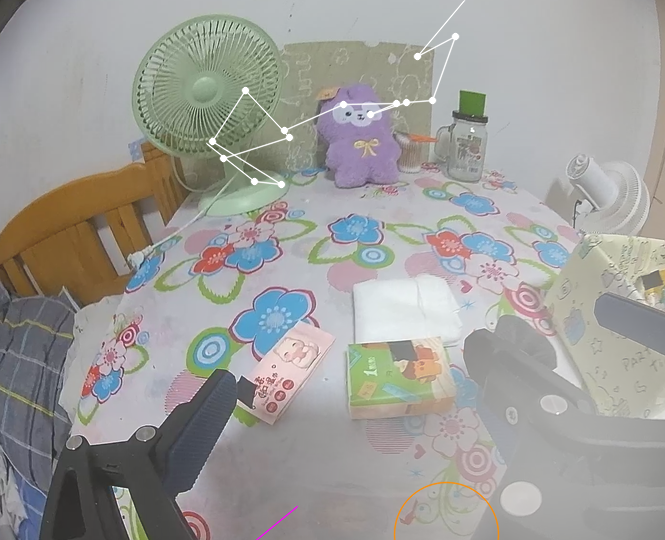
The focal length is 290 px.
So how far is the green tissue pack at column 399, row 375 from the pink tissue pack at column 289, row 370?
3.2 in
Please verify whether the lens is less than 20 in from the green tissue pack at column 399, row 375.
Yes
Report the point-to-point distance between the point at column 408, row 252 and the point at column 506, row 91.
22.5 in
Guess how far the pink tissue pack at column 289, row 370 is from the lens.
8.3 in
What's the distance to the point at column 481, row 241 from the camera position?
13.8 in
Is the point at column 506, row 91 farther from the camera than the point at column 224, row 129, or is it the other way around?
The point at column 506, row 91
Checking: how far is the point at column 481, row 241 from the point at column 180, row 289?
15.0 in
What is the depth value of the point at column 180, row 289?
12.3 in
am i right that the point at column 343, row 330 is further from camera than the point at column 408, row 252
No
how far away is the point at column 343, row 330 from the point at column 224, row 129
12.2 in
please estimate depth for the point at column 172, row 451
2.4 in
